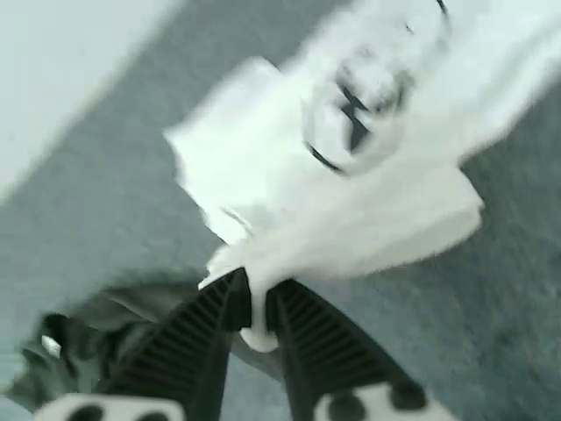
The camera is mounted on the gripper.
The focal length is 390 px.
How far away does the spot at [181, 354] sit from the point where this was shot?
Answer: 3.6 inches
In this picture, how far from the camera is the spot at [146, 295]?
Answer: 13.9 inches
the spot at [179, 374] vs the spot at [196, 230], which is further away
Answer: The spot at [196, 230]
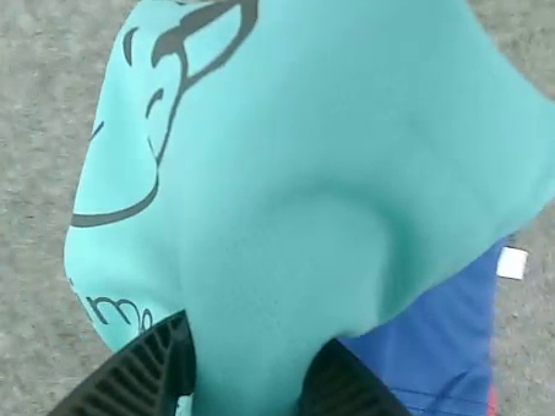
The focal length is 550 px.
How far away does the spot at [467, 395] sit from the point where this was shot?
Answer: 9.4 inches
In this picture, how far from the camera is the spot at [510, 60]?
Answer: 11.7 inches
